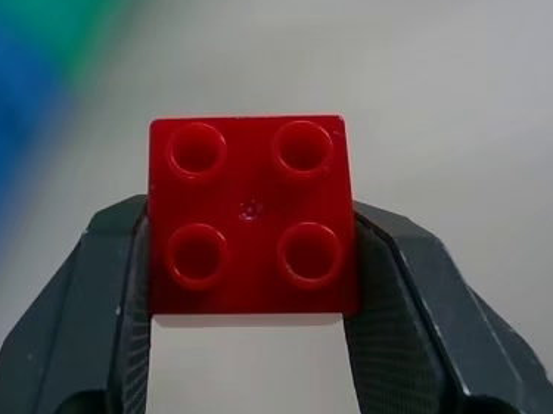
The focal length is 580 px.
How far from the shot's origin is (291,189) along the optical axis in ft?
0.301

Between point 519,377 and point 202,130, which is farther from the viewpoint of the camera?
point 202,130

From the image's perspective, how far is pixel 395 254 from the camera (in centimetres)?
7.9

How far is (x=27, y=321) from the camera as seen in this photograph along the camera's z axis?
65 mm

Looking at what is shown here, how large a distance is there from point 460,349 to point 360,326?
0.025 meters

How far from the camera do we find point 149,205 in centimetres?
9.0

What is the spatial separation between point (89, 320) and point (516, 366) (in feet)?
0.153

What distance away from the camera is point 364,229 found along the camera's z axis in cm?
8.9

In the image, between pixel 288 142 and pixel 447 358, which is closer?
pixel 447 358

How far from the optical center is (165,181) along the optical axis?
9.1 centimetres

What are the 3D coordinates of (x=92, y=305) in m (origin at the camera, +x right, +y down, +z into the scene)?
(-0.022, 0.012, 0.067)

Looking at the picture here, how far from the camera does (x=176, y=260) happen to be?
88mm

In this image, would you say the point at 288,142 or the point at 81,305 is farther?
the point at 288,142

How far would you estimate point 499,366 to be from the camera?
6.5 centimetres

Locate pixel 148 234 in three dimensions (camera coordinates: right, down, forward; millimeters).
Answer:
(-20, 4, 87)

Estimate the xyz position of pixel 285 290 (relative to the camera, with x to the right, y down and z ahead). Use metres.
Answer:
(0.001, 0.013, 0.089)

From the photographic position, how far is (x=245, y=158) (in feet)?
0.303

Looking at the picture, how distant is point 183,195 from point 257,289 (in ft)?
0.061

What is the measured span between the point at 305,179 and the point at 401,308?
27mm
